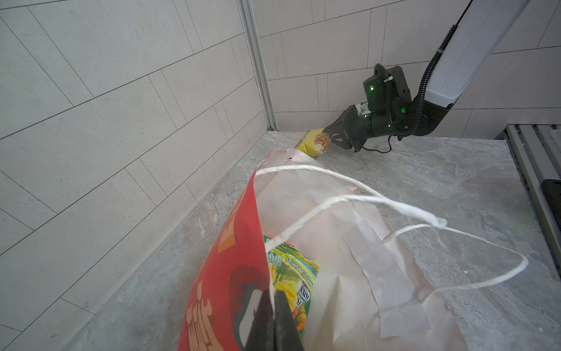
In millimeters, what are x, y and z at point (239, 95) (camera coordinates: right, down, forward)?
(-118, -311, 713)

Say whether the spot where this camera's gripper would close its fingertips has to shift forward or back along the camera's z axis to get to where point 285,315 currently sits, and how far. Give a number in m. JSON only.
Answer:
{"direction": "back", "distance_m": 0.024}

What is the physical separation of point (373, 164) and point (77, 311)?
0.77 meters

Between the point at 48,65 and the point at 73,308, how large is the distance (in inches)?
17.28

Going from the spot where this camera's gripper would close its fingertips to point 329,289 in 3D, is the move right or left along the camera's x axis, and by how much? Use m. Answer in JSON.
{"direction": "right", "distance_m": 0.089}

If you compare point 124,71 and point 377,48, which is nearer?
point 124,71

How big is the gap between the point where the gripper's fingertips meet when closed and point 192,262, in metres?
0.42

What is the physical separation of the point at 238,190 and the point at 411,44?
61.7 centimetres

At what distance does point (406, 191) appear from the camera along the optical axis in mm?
449

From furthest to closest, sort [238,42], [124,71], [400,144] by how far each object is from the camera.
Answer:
1. [238,42]
2. [400,144]
3. [124,71]

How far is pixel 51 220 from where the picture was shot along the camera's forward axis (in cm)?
36.2

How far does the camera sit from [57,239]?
372mm

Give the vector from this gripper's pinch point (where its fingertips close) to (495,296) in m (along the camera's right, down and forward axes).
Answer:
(0.328, 0.097, 0.189)

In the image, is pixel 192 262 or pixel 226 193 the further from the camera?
pixel 226 193

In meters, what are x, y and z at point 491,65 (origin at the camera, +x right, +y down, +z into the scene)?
(0.546, -0.281, 0.485)

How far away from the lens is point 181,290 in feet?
1.35

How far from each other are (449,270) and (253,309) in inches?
15.42

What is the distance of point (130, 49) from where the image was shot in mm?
422

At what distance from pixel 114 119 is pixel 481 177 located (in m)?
0.81

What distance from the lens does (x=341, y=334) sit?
26.9 cm

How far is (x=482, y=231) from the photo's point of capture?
34.9 cm

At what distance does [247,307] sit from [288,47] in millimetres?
796

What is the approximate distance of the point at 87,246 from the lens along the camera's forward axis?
41.2cm

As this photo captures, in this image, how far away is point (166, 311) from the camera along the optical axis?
15.21 inches

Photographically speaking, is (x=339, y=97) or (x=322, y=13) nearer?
(x=322, y=13)

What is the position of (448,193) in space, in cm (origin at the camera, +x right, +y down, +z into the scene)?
(38.3, 1.3, 42.0)

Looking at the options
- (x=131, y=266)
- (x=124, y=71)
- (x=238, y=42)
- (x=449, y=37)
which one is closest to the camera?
(x=449, y=37)
